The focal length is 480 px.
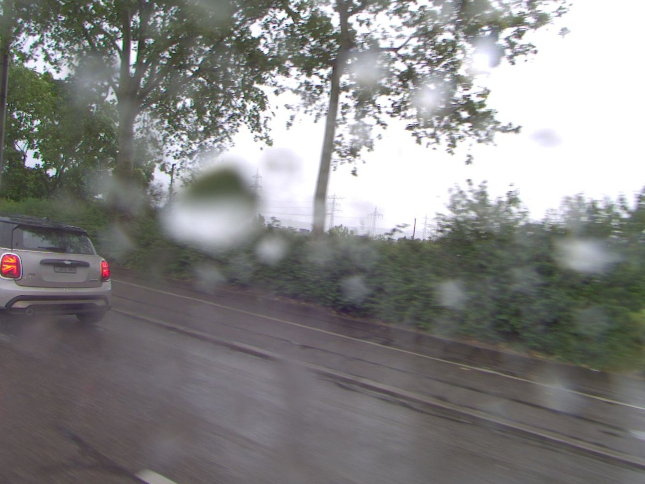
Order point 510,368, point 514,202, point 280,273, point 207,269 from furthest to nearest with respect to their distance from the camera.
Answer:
point 207,269 → point 280,273 → point 514,202 → point 510,368

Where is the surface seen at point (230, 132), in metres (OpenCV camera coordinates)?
(-3.06, -3.50, 16.13)

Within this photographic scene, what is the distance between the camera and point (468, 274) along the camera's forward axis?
957 centimetres

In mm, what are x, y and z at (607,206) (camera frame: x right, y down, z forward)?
(5190, -609, 8697)

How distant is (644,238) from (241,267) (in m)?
8.80

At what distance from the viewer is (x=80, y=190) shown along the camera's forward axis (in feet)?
102

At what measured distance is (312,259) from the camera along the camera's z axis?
11.6 meters

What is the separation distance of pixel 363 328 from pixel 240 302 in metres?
2.96

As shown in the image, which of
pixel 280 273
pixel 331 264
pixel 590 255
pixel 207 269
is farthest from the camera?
pixel 207 269

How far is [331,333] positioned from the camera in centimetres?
865

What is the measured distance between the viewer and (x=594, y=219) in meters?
8.95

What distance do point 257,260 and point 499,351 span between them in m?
6.14

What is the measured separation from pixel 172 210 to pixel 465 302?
33.1ft

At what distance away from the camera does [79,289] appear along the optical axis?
6.11 m

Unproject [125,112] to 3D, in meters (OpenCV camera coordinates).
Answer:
(-6.94, -4.39, 17.14)

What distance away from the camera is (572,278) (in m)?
9.00

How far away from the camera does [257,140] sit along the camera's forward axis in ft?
80.4

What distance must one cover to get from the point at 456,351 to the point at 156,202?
11.6 metres

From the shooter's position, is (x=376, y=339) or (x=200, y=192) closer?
(x=376, y=339)

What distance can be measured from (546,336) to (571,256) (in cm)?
146

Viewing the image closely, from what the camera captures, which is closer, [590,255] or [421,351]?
[421,351]

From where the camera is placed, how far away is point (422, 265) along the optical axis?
10416 mm

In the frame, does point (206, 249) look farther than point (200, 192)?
No
